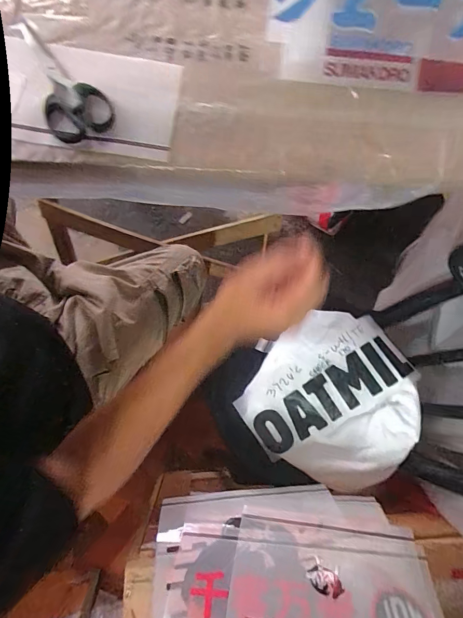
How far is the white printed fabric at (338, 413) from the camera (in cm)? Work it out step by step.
Opposite edges: (279, 337), (392, 473)
True size across the line of sight ≈ 32.3 cm
Size in pixels = √((392 − 279)² + (473 − 337)²) = 177 px
Focal length ≈ 350 px
Depth = focal length × true size / size in pixels = 350 × 32.3 / 177 = 63.9 cm
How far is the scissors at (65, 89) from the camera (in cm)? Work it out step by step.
Opposite edges: (17, 25), (114, 122)
True size across the line of sight ≈ 15.4 cm
Size in pixels = √((114 − 17)² + (122 − 25)²) = 137 px
Depth = focal length × true size / size in pixels = 350 × 15.4 / 137 = 39.3 cm
